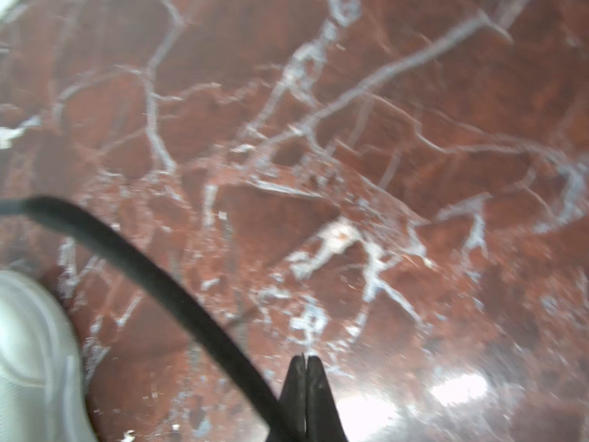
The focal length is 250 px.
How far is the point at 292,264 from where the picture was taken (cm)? 17.6 cm.
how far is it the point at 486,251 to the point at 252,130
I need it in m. 0.166 m.
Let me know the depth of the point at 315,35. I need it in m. 0.173 m.
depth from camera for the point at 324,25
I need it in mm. 171 mm.
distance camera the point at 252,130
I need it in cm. 18.5 cm.
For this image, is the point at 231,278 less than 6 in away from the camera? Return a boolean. False
